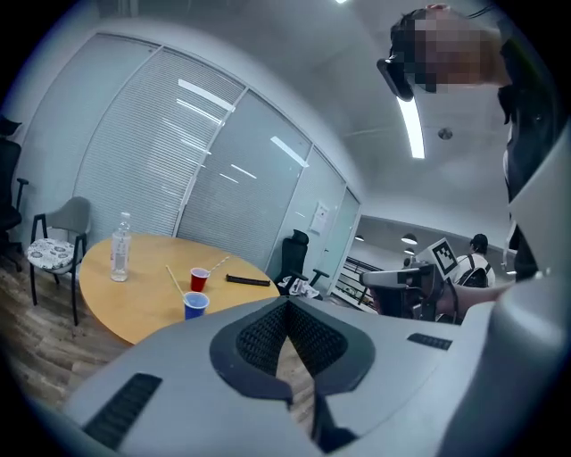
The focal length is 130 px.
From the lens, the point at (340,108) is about 1.78 metres away.
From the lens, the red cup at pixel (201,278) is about 0.45 metres away.
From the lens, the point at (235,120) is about 1.07 metres away.
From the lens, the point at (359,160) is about 2.55 metres away.
